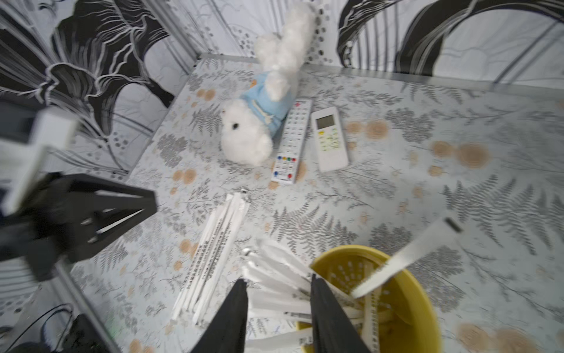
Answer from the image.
(1) how far left-right is the soft toy relative to the hand
Solution: 5.2 cm left
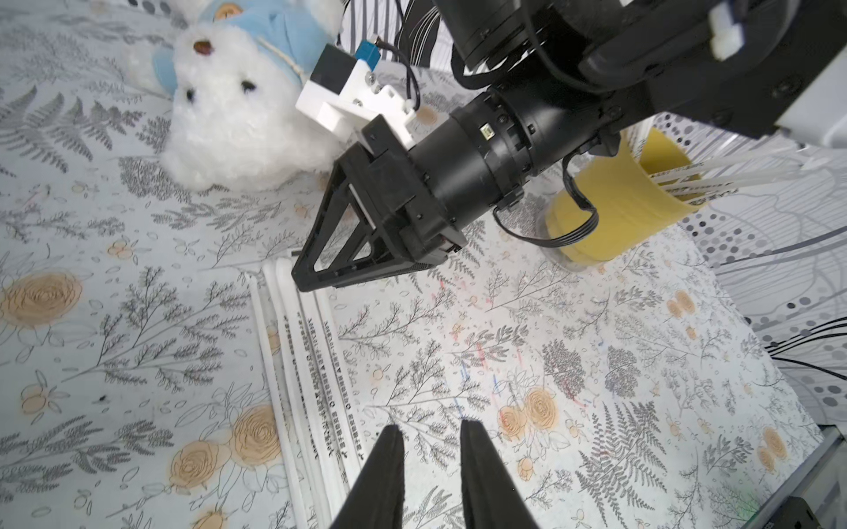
(2) how far left-right is the yellow cup relative to the hand
Solution: 21.7 cm right
